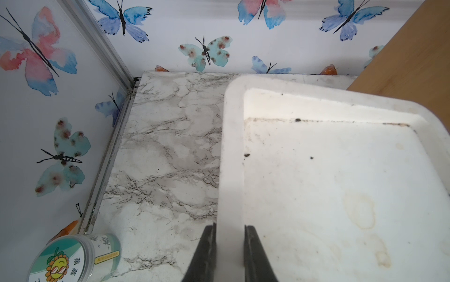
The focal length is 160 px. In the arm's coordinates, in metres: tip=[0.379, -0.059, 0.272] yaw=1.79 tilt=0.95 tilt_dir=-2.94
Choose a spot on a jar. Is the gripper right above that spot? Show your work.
Jar: pixel (73, 259)
Going straight down, the gripper lands at: (223, 231)
Offset right in the image ≈ -0.223 m
Offset up in the image ≈ -0.033 m
Image right, in the arm's axes = (cos(yaw), sin(yaw)) = (cos(1.79), sin(1.79)) = (-0.217, 0.976)
Image up, in the arm's axes = (-sin(yaw), cos(yaw)) = (-0.976, -0.217)
Move = offset right × image right + offset up × image up = -0.223 × (-0.217, 0.976) + (-0.033) × (-0.976, -0.217) = (0.081, -0.210) m
New position = tip + move = (0.379, -0.059) + (0.081, -0.210) = (0.460, -0.269) m
Length of the move = √(0.081² + (-0.210)²) = 0.225 m
Lined up (within 0.02 m)? 0.225 ≥ 0.02, so no
